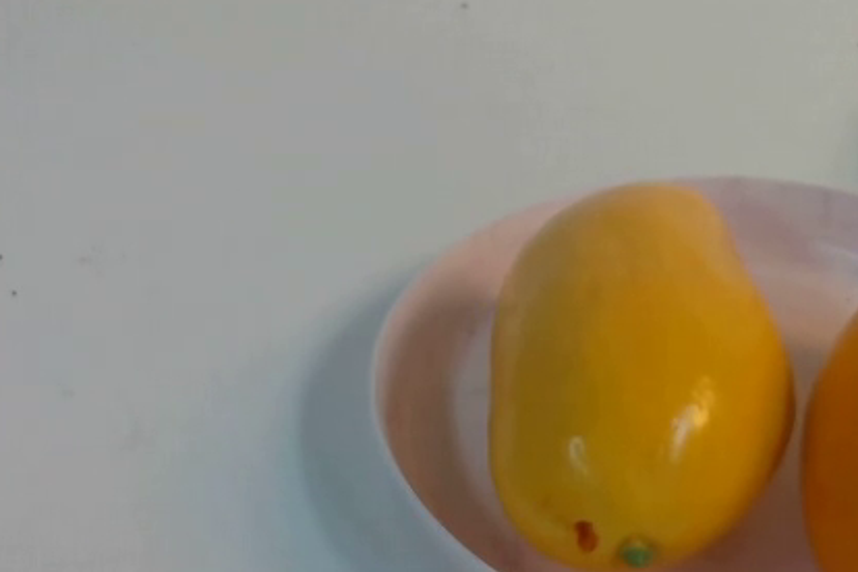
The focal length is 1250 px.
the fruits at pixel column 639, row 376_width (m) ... 0.06
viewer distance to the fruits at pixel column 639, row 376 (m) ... 0.24
